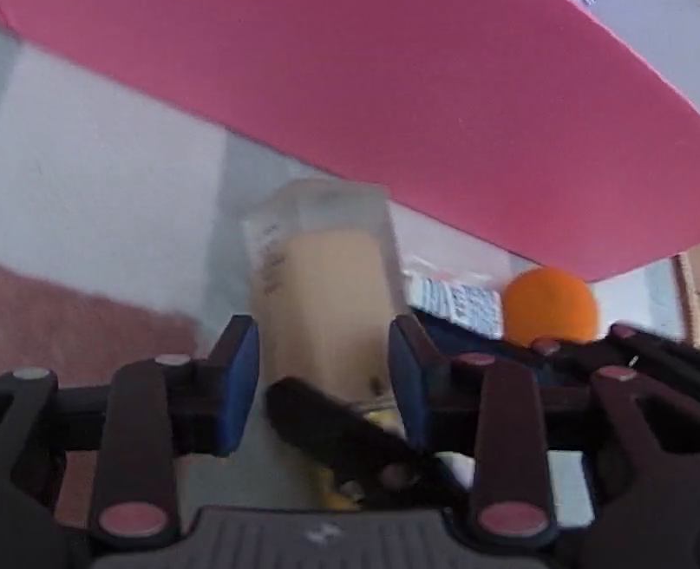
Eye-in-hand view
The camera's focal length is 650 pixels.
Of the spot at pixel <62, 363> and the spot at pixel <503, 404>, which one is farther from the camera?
spot at pixel <62, 363>
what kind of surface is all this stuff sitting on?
a flat surface with a pale and reddish-brown pattern, maybe cloth
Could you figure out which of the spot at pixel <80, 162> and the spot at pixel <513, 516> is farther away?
spot at pixel <80, 162>
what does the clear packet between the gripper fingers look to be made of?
see-through plastic
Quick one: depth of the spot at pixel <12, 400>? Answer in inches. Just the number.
3.3
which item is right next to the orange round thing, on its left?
something with a white printed label
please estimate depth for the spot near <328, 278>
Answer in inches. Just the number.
6.1
